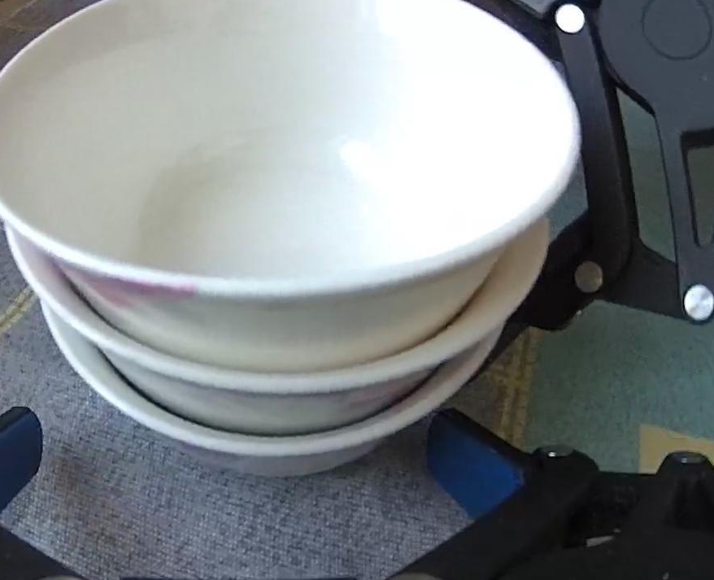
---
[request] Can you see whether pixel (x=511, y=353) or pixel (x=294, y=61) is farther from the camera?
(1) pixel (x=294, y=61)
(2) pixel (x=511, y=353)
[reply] 2
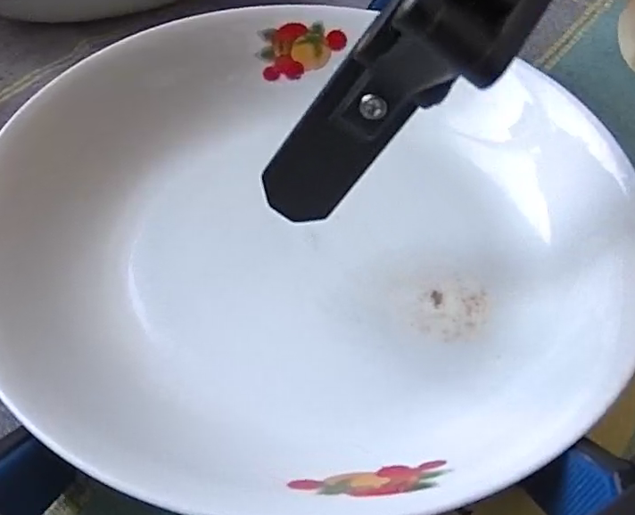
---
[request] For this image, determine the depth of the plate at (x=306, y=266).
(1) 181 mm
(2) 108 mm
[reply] 1
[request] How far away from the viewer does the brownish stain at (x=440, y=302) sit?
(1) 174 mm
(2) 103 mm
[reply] 1
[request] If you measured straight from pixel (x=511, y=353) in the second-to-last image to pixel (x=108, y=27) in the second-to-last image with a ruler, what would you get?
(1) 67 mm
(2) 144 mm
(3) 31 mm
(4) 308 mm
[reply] 2
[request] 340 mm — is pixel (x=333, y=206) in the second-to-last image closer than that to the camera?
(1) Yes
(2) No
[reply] 1
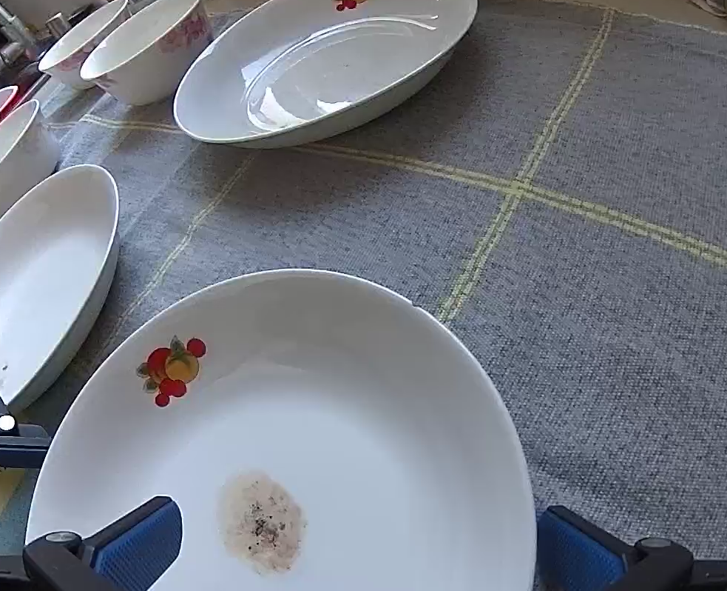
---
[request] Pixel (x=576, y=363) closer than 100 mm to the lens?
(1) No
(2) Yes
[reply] 1
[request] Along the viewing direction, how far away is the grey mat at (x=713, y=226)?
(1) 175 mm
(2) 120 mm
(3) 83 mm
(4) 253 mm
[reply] 1
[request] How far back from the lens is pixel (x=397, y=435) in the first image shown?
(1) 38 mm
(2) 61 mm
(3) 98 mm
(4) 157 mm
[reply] 4
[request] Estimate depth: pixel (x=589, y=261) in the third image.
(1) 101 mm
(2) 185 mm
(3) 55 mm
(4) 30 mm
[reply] 2
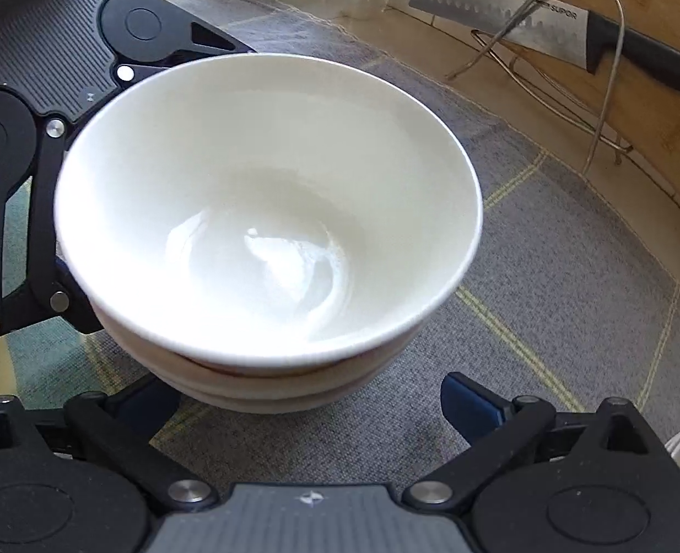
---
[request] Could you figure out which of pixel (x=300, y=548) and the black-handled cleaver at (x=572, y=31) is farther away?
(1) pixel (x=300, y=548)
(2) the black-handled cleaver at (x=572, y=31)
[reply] 2
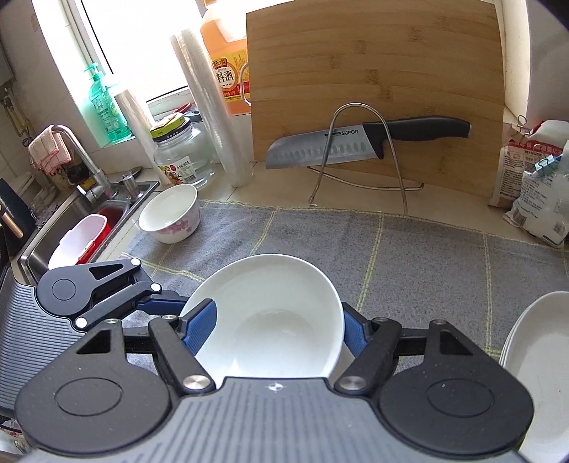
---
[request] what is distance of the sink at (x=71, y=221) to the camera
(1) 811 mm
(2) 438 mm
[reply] 1
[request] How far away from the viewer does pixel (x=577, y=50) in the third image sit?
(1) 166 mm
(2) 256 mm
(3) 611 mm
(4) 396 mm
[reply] 2
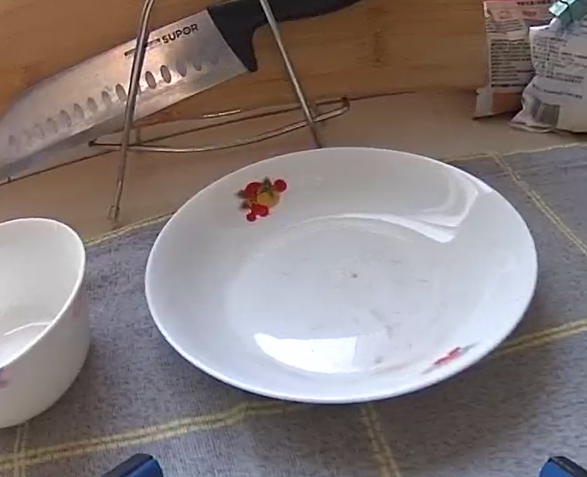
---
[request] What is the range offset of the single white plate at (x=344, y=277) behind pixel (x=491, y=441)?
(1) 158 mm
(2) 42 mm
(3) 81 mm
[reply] 3
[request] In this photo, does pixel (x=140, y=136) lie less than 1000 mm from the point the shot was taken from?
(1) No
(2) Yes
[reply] 2
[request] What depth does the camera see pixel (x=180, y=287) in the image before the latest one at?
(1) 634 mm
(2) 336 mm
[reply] 2
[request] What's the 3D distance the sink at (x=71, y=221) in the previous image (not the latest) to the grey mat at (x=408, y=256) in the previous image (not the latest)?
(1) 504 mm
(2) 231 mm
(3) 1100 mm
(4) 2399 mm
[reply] 3
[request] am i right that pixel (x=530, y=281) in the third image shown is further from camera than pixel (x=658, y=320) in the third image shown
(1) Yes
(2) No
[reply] 1
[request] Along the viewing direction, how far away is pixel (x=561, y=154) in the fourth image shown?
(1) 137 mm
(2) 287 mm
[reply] 2
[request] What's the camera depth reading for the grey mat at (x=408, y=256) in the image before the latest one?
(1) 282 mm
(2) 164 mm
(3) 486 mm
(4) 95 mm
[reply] 1
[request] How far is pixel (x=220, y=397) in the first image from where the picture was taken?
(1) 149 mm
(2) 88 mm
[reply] 2
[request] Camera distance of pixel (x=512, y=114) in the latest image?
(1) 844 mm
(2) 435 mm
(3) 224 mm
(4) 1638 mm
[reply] 2
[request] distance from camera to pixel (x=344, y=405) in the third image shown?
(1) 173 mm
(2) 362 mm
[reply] 1
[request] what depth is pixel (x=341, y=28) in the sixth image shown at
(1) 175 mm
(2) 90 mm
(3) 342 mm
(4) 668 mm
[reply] 3
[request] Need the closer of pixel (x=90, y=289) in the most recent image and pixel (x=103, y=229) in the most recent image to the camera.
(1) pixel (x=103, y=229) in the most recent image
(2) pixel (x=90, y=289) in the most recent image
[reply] 2
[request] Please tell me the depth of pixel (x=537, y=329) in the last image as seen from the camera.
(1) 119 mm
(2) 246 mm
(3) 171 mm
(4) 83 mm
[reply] 2
